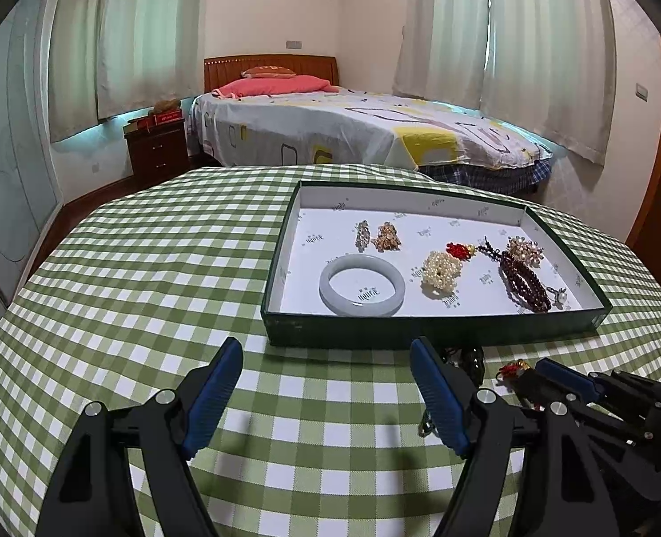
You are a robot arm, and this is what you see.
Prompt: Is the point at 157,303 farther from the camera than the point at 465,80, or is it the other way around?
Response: The point at 465,80.

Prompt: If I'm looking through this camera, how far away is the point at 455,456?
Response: About 11.8 cm.

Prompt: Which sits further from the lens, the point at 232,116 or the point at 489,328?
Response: The point at 232,116.

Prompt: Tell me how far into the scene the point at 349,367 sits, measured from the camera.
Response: About 16.8 cm.

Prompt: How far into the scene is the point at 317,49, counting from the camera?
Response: About 212.5 cm.

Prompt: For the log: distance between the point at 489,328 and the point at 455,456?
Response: About 8.9 cm.

